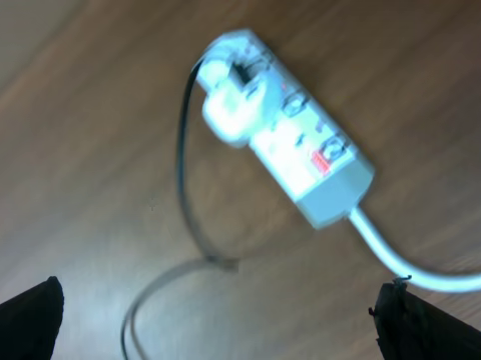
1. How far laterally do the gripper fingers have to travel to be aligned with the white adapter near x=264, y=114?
1.4 in to the right
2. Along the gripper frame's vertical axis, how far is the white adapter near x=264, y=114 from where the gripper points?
0.2 in up
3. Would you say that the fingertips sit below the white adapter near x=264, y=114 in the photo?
yes
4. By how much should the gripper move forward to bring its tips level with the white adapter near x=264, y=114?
around 8.1 in
